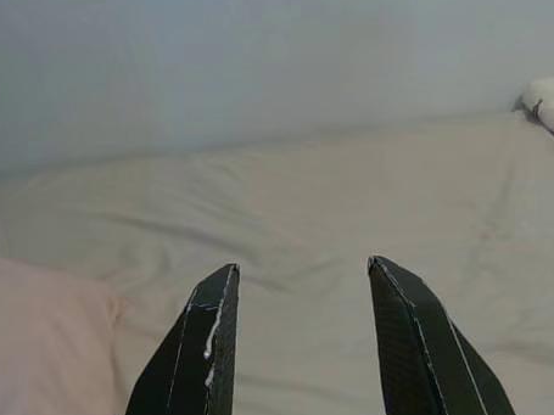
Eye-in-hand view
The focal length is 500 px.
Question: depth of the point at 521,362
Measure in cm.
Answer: 60.5 cm.

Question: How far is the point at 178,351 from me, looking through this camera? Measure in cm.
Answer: 8.1 cm.

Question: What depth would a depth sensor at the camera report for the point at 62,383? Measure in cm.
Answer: 44.5 cm.

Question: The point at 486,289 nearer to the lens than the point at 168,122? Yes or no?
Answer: Yes.

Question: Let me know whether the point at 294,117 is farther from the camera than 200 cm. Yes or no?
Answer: No.

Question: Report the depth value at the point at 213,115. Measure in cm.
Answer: 97.7 cm.

